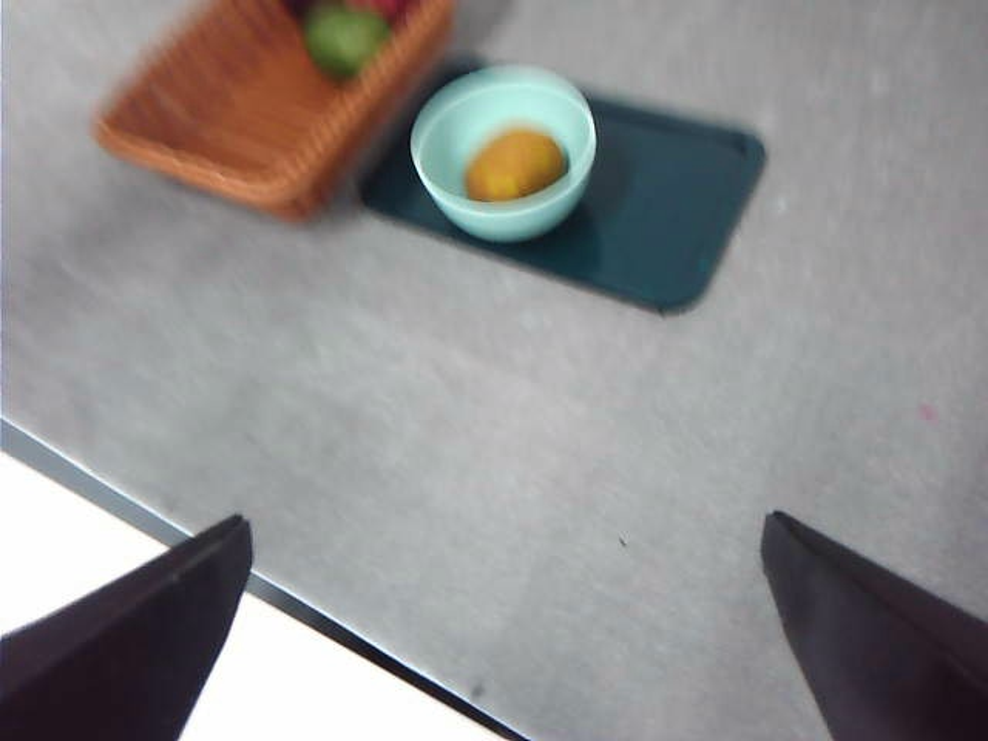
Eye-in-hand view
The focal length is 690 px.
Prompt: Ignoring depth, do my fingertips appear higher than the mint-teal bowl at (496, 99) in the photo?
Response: No.

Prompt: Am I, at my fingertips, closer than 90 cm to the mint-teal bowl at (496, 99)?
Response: Yes.

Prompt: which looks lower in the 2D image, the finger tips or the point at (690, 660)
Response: The point at (690, 660).

